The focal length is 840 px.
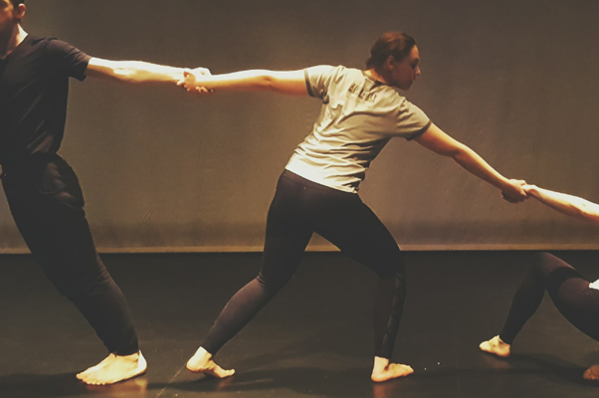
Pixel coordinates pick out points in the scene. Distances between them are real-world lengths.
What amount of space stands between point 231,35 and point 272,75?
2780mm

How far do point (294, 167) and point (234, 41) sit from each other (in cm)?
287

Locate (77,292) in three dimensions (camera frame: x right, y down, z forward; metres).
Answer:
(-0.81, 0.34, 3.10)

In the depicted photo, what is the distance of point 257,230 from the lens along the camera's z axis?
19.2 feet

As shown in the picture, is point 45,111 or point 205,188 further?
point 205,188

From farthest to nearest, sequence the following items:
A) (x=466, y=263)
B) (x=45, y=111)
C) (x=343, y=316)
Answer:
(x=466, y=263), (x=343, y=316), (x=45, y=111)

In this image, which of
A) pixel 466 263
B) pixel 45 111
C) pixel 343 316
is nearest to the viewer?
pixel 45 111

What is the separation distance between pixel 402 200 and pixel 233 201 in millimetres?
1170

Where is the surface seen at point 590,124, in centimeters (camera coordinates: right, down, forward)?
(197, -50, 558)

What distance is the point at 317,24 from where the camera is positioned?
562cm

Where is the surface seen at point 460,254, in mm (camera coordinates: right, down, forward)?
(1096, 377, 5662)

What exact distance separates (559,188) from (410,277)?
1.40 metres

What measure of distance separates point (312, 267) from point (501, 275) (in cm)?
118

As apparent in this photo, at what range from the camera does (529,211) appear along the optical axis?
5.77 m

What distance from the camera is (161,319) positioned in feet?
13.6

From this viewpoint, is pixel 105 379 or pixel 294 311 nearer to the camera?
pixel 105 379

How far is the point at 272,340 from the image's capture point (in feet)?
12.3

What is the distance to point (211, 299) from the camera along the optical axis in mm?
4532

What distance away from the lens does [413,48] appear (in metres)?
2.96

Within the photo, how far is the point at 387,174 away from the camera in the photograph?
5749 mm

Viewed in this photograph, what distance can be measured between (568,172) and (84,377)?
3.68 m

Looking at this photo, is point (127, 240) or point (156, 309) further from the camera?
point (127, 240)

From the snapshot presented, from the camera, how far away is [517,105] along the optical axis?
5.60m
